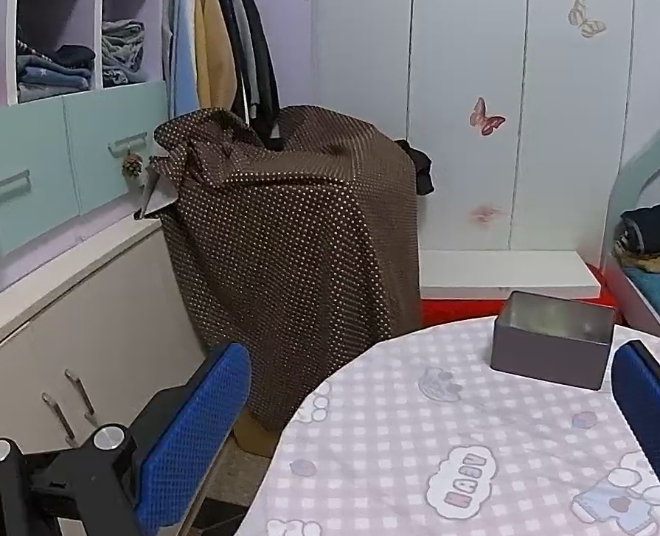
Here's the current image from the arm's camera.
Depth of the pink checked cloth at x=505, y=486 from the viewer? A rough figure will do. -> Approximately 363 mm
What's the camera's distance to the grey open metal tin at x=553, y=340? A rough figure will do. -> Approximately 464 mm
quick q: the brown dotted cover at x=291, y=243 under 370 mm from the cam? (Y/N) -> N
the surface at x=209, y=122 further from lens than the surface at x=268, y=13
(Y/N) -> N
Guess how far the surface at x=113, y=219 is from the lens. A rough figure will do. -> Approximately 931 mm
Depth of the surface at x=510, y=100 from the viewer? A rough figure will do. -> Approximately 1372 mm
